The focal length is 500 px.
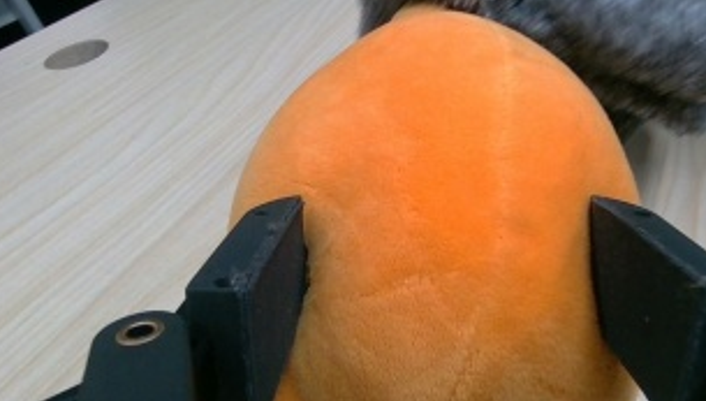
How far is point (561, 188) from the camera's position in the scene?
0.088m

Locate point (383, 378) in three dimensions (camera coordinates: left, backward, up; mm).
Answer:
(-5, -81, -29)

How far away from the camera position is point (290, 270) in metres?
0.086

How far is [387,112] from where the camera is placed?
0.094 meters

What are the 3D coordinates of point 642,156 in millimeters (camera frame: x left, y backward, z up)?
(-141, -232, 21)

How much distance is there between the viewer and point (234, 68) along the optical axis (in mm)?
364

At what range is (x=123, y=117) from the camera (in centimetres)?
33.9

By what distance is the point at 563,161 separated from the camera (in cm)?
8.9

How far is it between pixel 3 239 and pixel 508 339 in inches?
10.77

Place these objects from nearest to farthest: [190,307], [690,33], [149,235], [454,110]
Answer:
[190,307] → [454,110] → [690,33] → [149,235]

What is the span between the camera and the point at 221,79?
35.6 centimetres

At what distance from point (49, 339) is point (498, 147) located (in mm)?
207

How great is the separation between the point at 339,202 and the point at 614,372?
5.9cm

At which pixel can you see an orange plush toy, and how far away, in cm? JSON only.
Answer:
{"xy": [443, 212], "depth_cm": 8.5}

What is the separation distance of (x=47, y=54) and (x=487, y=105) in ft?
1.492

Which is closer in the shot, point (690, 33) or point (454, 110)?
point (454, 110)

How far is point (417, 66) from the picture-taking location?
0.096 m

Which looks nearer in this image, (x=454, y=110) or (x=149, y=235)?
(x=454, y=110)
